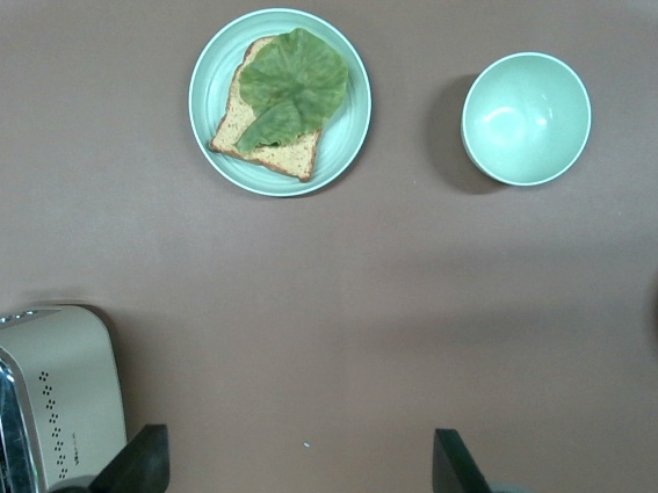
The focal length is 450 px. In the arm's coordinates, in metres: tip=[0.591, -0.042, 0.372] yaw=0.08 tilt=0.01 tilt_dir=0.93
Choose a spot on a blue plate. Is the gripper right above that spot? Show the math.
Blue plate: at (345, 132)
Spot straight below the gripper: (318, 311)
Offset right in the image ~ 0.033 m
Offset up in the image ~ 0.205 m
Image right, in the arm's axes = (cos(yaw), sin(yaw)) = (cos(0.08), sin(0.08)) = (0.997, 0.080)
Image up, in the arm's axes = (-sin(yaw), cos(yaw)) = (-0.080, 0.997)
Move = offset right * image right + offset up * image up = 0.033 * (0.997, 0.080) + 0.205 * (-0.080, 0.997) = (0.017, 0.207) m
Target = tip + move = (0.591, -0.042) + (0.017, 0.207) = (0.608, 0.165) m
Length of the move = sqrt(0.017**2 + 0.207**2) = 0.208 m
Lined up (within 0.02 m)? 0.208 >= 0.02, so no
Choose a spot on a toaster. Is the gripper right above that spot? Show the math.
Toaster: at (38, 400)
Spot straight below the gripper: (318, 311)
Offset right in the image ~ -0.242 m
Offset up in the image ~ -0.053 m
Image right, in the arm's axes = (cos(yaw), sin(yaw)) = (cos(0.08), sin(0.08)) = (0.997, 0.080)
Image up, in the arm's axes = (-sin(yaw), cos(yaw)) = (-0.080, 0.997)
Move = offset right * image right + offset up * image up = -0.242 * (0.997, 0.080) + (-0.053) * (-0.080, 0.997) = (-0.237, -0.072) m
Target = tip + move = (0.591, -0.042) + (-0.237, -0.072) = (0.354, -0.114) m
Length of the move = sqrt((-0.237)**2 + (-0.072)**2) = 0.248 m
Lined up (within 0.02 m)? 0.248 >= 0.02, so no
